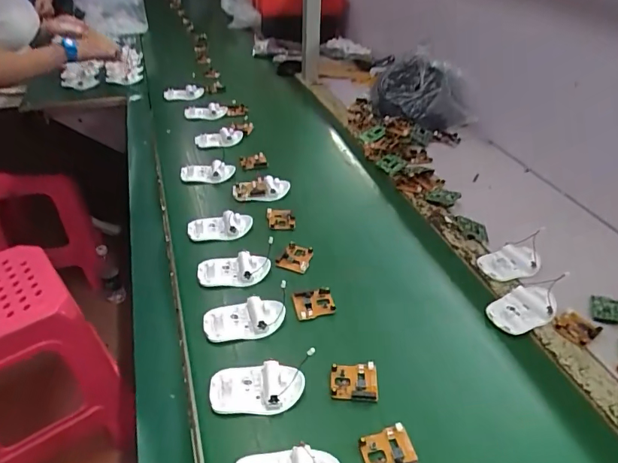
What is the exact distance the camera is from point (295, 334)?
57.2 cm

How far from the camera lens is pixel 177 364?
0.530 meters

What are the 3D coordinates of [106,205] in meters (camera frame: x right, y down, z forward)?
(-0.713, -0.091, 1.638)

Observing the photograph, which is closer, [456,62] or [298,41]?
[456,62]

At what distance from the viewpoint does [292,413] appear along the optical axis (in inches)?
18.94

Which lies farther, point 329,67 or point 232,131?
point 329,67

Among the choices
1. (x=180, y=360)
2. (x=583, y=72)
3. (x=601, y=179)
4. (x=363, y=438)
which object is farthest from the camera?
(x=601, y=179)

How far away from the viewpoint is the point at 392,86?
3.620ft

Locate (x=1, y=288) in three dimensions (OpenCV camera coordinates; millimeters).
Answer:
(-685, 127, 1038)

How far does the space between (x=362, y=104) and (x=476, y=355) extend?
73.1 cm

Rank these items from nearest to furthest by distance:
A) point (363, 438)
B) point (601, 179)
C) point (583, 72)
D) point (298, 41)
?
point (363, 438) → point (583, 72) → point (601, 179) → point (298, 41)

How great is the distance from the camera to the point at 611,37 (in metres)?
0.905

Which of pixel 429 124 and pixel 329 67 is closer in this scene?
pixel 429 124

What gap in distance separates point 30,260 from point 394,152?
0.869 metres

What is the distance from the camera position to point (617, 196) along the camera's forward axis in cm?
124.0

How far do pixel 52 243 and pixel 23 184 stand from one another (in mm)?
217

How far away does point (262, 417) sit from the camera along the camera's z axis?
0.476 meters

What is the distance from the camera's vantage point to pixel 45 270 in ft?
3.537

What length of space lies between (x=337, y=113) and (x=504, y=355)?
2.695ft

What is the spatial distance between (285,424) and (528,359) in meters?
0.294

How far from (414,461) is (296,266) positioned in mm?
309

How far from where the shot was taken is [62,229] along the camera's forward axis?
157.4 centimetres

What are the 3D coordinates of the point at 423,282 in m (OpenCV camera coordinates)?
(0.157, 0.070, 0.638)
